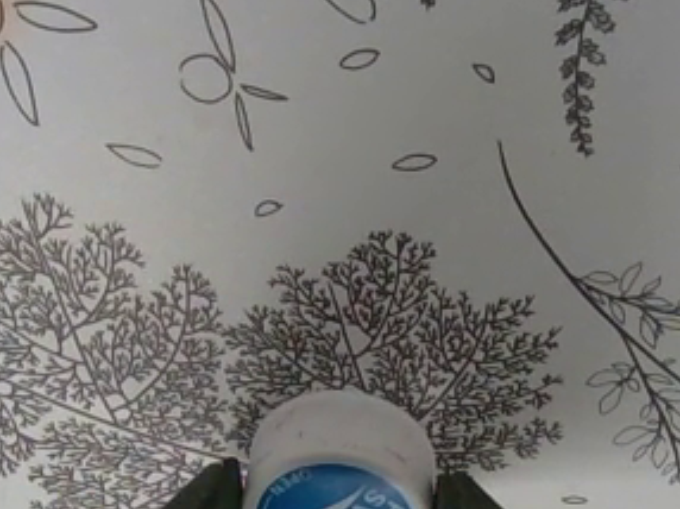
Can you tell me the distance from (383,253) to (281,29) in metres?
0.034

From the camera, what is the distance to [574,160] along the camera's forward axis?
4.95 inches

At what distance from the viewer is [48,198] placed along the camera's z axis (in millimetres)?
135

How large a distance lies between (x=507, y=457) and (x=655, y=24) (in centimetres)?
6.9

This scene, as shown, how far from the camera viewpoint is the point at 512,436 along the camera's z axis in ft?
0.480

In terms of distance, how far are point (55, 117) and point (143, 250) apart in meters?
0.022

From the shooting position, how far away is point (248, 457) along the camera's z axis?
0.502 ft

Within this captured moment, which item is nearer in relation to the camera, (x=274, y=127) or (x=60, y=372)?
(x=274, y=127)

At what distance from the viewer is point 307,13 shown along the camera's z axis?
0.121m

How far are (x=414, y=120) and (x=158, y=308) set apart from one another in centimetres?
4.8

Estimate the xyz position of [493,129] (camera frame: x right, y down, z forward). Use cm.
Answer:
(2.0, -1.6, 12.5)

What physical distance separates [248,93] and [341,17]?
1.6 cm

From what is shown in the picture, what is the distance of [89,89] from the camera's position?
128 millimetres

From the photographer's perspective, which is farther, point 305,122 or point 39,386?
point 39,386

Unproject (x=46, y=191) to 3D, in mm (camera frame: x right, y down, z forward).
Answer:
(-42, -9, 135)

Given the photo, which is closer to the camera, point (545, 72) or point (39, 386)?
point (545, 72)

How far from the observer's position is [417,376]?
14.3 cm

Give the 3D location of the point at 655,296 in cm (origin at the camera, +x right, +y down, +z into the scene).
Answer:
(4.5, 0.6, 13.4)

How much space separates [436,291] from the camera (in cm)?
13.6

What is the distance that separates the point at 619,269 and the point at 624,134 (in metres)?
0.020

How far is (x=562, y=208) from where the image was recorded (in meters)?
0.129
